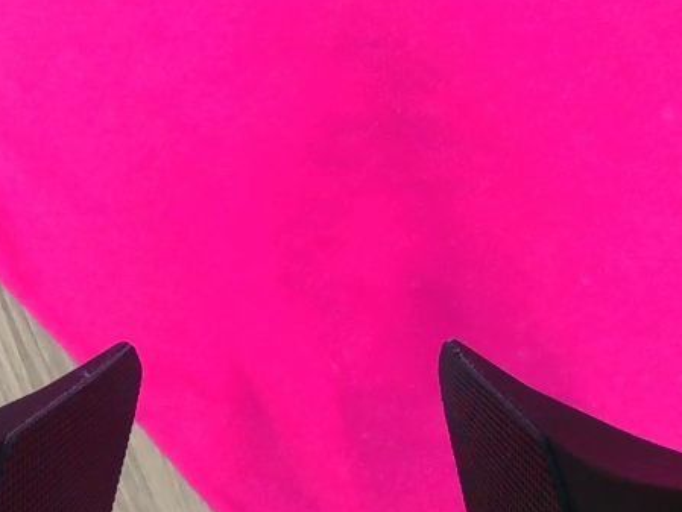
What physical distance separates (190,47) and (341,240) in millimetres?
88

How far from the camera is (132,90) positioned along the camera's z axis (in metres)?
0.222

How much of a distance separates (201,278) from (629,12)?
0.548 feet

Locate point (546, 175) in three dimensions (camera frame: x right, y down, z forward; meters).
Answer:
(0.066, -0.026, 0.198)

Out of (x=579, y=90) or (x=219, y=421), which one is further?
(x=219, y=421)

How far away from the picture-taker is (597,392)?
202 mm

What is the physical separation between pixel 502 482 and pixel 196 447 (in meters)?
0.161

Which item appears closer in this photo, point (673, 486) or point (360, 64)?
point (673, 486)

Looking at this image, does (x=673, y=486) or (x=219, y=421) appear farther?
(x=219, y=421)

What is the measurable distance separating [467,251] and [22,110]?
18.0cm

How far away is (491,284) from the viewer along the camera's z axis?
204mm

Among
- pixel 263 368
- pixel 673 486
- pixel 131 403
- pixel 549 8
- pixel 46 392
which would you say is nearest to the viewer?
pixel 673 486

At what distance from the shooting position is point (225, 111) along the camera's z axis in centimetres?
21.3

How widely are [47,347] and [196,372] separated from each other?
6.9 centimetres

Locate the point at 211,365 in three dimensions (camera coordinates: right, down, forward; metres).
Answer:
(-0.050, 0.042, 0.227)

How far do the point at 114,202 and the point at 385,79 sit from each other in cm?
11.3

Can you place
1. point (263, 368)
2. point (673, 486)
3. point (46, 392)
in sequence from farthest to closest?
1. point (263, 368)
2. point (46, 392)
3. point (673, 486)

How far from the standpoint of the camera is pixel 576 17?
18.9cm

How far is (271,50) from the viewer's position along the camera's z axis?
8.13 inches

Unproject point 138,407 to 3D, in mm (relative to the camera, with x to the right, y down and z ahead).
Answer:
(-82, 62, 235)

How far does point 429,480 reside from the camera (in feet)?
0.716

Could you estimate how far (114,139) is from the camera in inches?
8.87

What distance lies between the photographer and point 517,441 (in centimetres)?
9.5
